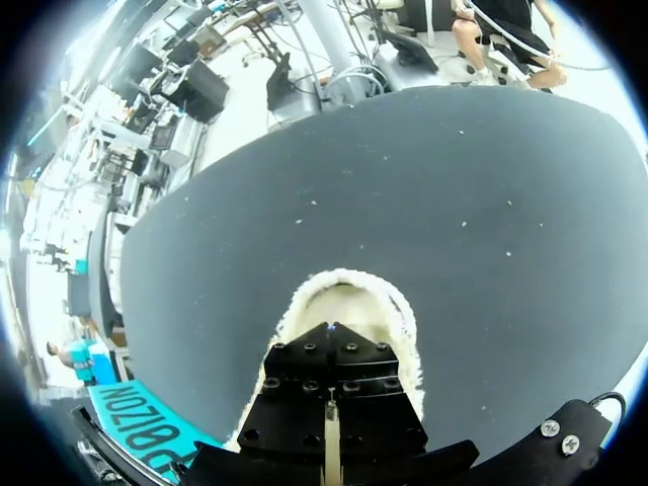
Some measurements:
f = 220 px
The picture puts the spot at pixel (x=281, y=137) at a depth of 19 cm.
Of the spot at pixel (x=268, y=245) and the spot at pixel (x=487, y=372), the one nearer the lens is the spot at pixel (x=487, y=372).
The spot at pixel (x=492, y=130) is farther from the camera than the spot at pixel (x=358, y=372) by 5 cm.
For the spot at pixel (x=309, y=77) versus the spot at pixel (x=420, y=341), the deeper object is the spot at pixel (x=309, y=77).
